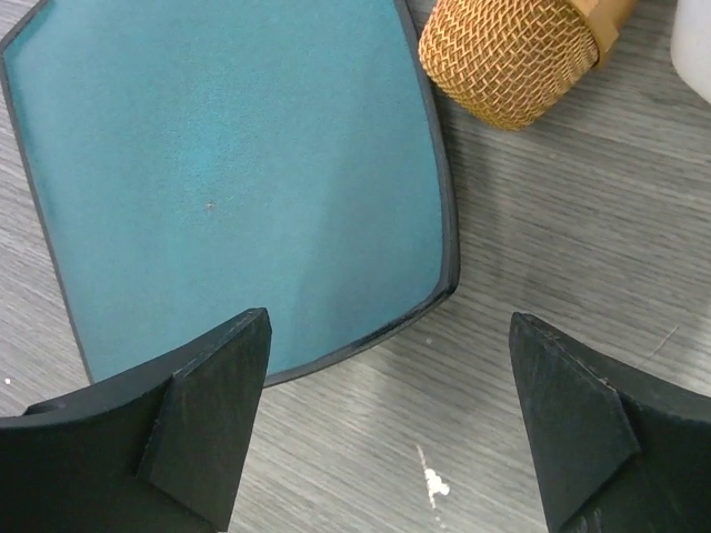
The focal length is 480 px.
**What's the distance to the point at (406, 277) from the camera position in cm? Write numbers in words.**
seventeen centimetres

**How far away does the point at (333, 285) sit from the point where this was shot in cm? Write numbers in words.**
eighteen centimetres

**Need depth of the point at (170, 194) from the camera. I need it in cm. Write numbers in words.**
twenty-one centimetres

